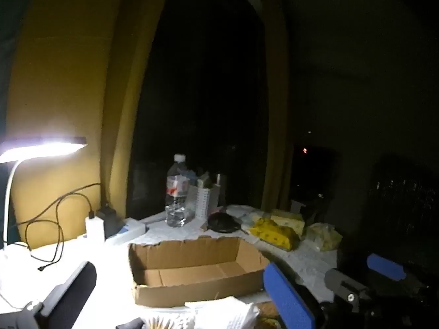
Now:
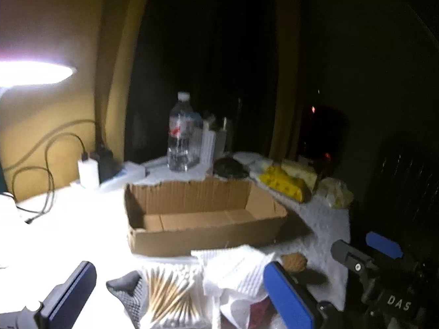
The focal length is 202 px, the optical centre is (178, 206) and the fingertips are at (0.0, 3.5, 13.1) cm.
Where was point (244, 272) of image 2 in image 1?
[228, 319]
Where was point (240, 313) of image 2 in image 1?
out of view
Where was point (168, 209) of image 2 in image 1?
[167, 265]
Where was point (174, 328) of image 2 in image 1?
out of view
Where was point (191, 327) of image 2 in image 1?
out of view
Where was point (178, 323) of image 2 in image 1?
out of view
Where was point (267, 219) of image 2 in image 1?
[253, 272]
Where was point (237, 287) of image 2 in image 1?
out of view
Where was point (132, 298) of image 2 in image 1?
out of view
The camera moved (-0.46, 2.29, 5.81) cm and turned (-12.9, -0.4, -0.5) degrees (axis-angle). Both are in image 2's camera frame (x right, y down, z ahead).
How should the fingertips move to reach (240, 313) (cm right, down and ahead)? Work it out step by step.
Match in image 1: out of view, so can't triangulate
Depth ≈ 18.0 cm
Right of the camera ≈ 6.4 cm
Down from the camera ≈ 11.0 cm
From the fingertips = (right, down, depth) - fingertips = (6.4, 11.0, 18.0) - (0.0, 3.5, 13.1) = (6.4, 7.5, 4.9) cm
Would closing now pinch that exact spot? no
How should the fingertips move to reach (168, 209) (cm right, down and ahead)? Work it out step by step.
Match in image 1: (167, 265)
Lens distortion: small
Without the rotation = (167, 265) rotated by (12.9, 0.4, 0.5) degrees = (169, 218)
Parallax in y = 218 - 209 = 9 px, too small to triangulate
Depth ≈ 38.3 cm
Right of the camera = (x - centre x) · depth / focal length = (168 - 178) · 38.3 / 202 = -1.9 cm
Down from the camera = (y - centre y) · depth / focal length = (209 - 206) · 38.3 / 202 = 0.6 cm
From the fingertips = (right, down, depth) - fingertips = (-1.9, 0.6, 38.3) - (0.0, 3.5, 13.1) = (-1.9, -2.9, 25.2) cm
Would closing now pinch that exact spot? no
